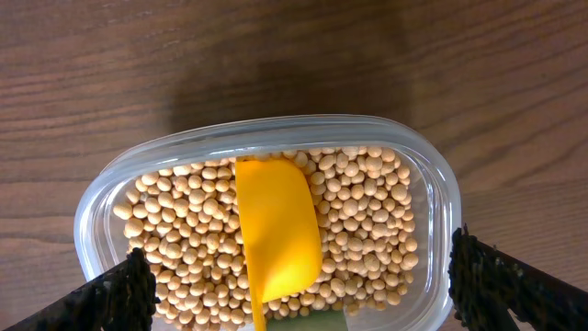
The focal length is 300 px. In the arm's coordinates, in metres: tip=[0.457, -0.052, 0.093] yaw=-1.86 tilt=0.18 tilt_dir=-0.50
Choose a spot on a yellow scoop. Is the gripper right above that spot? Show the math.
Yellow scoop: pixel (277, 210)
Going straight down, the gripper lands at: (288, 227)
Offset right in the picture ≈ -0.004 m
Offset up in the picture ≈ 0.007 m
Picture right, in the arm's axes = (cos(yaw), sin(yaw)) = (cos(-1.86), sin(-1.86)) = (-0.285, -0.958)
Picture up, in the arm's axes = (-sin(yaw), cos(yaw)) = (0.958, -0.285)
Move = offset right × picture right + offset up × picture up = -0.004 × (-0.285, -0.958) + 0.007 × (0.958, -0.285) = (0.008, 0.002) m
New position = tip + move = (0.457, -0.052) + (0.008, 0.002) = (0.465, -0.050) m
Distance to move = √(0.008² + 0.002²) = 0.008 m
Lined up (within 0.02 m)? 0.008 < 0.02, so yes
